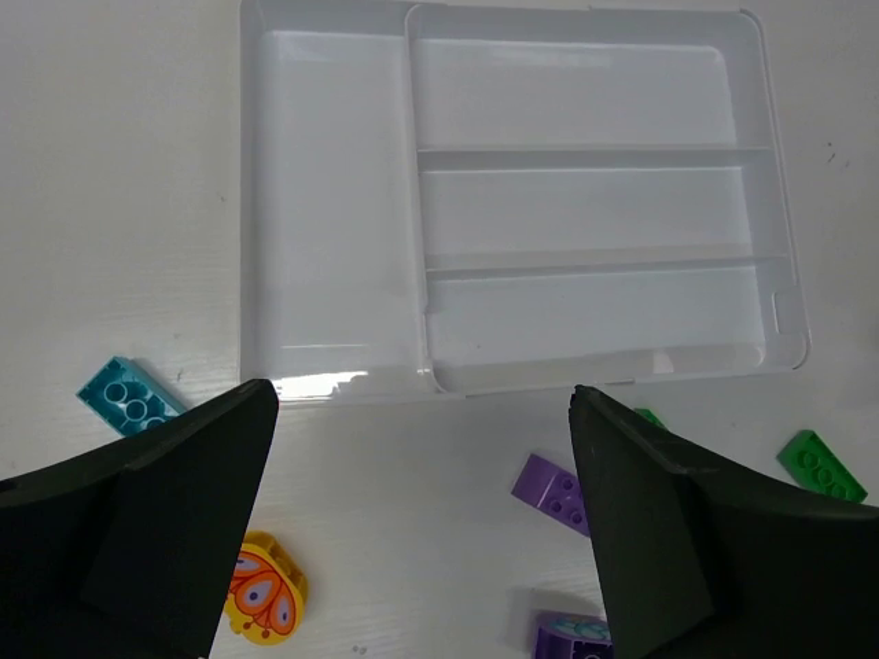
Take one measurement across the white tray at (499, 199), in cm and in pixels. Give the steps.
Physical size ≈ 38.1 cm
Edges: (243, 201), (784, 201)
Size in pixels = 784 - 243 = 541 px
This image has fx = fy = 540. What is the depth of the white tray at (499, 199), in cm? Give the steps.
Depth = focal length × physical size / size in pixels = 540 × 38.1 / 541 = 38.0 cm
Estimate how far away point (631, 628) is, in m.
0.102
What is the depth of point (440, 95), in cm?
38.8
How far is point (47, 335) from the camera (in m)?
0.337
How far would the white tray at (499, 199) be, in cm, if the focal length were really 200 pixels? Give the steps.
Depth = focal length × physical size / size in pixels = 200 × 38.1 / 541 = 14.1 cm
